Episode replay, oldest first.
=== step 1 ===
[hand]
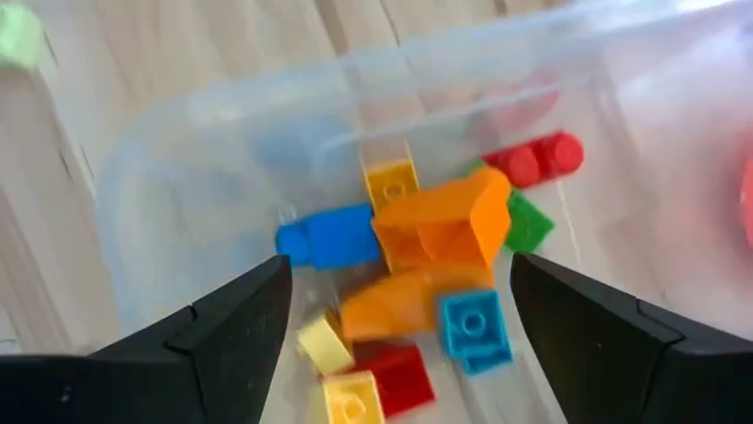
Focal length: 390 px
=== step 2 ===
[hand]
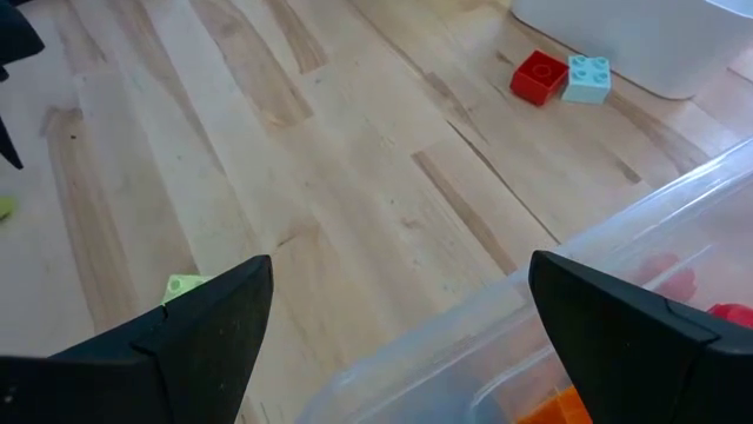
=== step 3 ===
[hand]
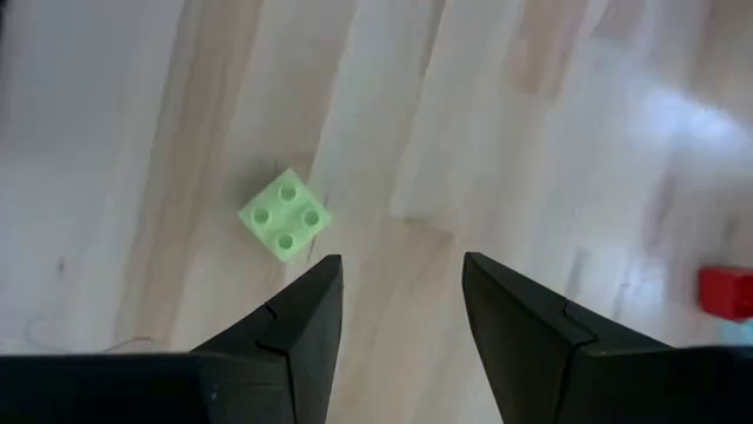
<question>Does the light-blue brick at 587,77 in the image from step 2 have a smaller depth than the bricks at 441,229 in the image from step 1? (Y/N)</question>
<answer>N</answer>
